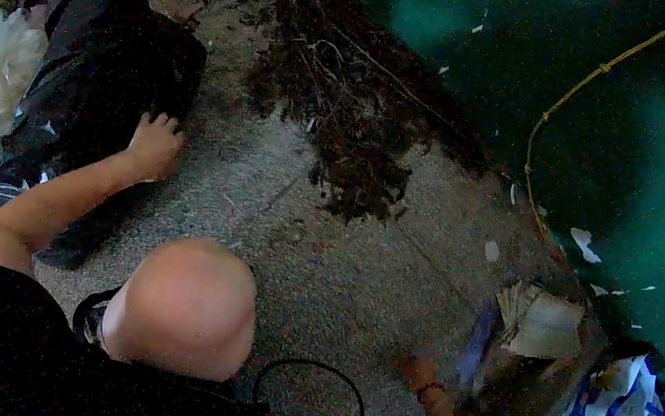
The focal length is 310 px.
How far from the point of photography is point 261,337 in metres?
0.574

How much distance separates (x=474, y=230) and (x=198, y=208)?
1.966ft

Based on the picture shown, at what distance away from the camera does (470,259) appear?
651 mm

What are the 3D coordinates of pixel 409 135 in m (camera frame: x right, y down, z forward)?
(0.173, -0.156, 0.667)

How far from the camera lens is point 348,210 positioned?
2.079 ft

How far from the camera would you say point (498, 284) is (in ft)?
2.087

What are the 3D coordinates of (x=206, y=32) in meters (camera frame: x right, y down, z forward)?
(-0.297, -0.431, 0.635)

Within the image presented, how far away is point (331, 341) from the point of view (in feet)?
1.928

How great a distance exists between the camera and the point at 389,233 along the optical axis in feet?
2.121

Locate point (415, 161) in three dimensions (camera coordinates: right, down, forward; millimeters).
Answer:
(183, -98, 667)

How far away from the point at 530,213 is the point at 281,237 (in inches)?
23.95

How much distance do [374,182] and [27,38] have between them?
68.1 centimetres

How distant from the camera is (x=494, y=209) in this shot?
2.227 ft

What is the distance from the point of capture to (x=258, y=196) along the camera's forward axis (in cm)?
60.5

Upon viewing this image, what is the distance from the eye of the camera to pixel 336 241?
2.058 feet

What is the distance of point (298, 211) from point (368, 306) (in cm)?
23.8

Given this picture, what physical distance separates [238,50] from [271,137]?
237 millimetres
